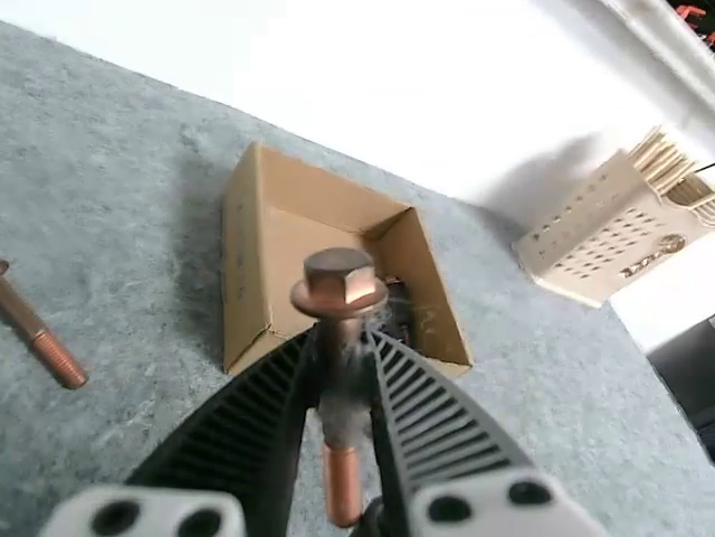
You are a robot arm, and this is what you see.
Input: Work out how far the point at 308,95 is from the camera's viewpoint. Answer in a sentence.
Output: The point at 308,95 appears at a camera distance of 46.1 cm.
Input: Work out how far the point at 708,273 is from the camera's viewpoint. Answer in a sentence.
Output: The point at 708,273 appears at a camera distance of 83.6 cm.
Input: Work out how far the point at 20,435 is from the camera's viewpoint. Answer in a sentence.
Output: The point at 20,435 appears at a camera distance of 20.5 cm.
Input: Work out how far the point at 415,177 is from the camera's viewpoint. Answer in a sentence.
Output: The point at 415,177 appears at a camera distance of 57.0 cm.
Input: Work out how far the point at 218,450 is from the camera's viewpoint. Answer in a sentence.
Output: The point at 218,450 appears at a camera distance of 9.1 cm.
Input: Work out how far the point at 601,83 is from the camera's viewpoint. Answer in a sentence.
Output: The point at 601,83 appears at a camera distance of 52.1 cm.
